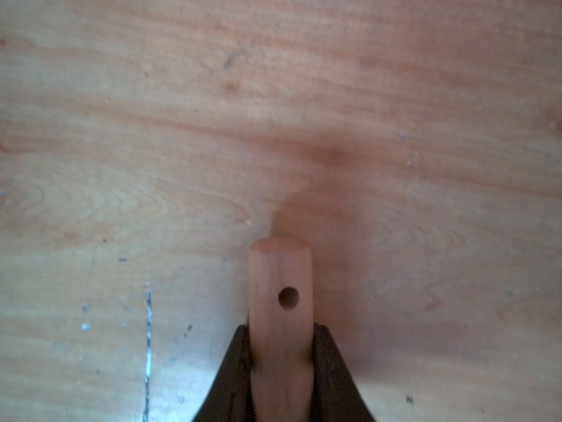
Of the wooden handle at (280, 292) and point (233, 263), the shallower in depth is the wooden handle at (280, 292).
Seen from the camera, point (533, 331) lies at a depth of 97 mm.
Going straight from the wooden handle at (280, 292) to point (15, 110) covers 134 mm.
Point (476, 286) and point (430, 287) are 19 mm apart.
